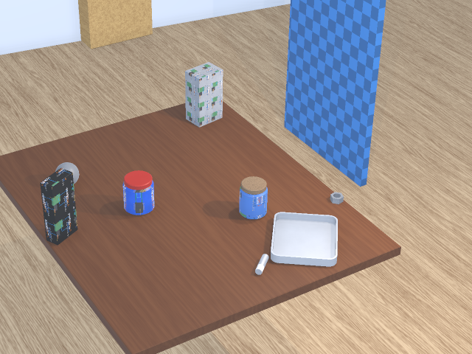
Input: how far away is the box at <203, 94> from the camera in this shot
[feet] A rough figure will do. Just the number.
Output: 10
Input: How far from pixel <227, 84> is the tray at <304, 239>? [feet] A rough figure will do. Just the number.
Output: 7
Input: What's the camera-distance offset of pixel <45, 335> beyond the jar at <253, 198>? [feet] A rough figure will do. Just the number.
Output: 2
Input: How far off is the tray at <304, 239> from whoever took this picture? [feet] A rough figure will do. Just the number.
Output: 9
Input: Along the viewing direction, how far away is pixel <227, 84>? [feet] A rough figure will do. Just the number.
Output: 16
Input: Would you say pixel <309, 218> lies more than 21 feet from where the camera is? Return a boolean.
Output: False
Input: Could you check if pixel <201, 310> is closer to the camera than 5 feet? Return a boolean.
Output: False
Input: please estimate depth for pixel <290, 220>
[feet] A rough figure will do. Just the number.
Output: 9
